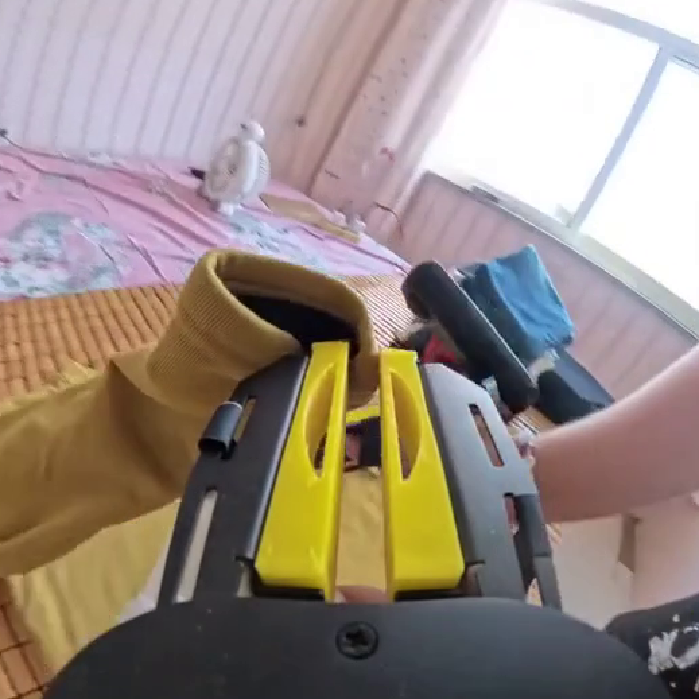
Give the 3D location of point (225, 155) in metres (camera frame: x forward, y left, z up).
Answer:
(1.180, 0.440, 0.672)

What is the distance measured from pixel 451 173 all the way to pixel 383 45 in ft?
3.141

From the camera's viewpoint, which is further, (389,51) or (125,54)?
(389,51)

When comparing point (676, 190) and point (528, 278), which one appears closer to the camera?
point (528, 278)

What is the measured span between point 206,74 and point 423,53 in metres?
1.171

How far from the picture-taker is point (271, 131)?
6.210 feet

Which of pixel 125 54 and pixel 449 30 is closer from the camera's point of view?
pixel 125 54

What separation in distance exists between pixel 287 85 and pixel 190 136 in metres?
0.609

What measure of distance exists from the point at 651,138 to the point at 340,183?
1786mm

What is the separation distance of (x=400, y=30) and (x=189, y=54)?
125.1cm

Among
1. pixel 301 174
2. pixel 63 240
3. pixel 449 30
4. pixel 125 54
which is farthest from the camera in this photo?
pixel 301 174

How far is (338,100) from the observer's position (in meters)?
2.021

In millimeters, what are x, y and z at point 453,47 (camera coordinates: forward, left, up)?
(1644, -553, 1679)

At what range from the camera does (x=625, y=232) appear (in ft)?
5.045

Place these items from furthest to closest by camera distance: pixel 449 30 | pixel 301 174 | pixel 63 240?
pixel 301 174, pixel 449 30, pixel 63 240

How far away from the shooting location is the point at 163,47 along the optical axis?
4.035 feet

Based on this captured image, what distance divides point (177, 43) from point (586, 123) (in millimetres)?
2049

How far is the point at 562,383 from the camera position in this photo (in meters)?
0.867

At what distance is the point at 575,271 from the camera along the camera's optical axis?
1.607 metres

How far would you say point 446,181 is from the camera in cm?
194.1

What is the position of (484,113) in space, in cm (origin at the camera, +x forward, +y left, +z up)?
(184.7, -76.7, 137.1)

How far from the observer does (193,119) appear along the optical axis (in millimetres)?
1562

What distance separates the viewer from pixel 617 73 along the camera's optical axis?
1.357m
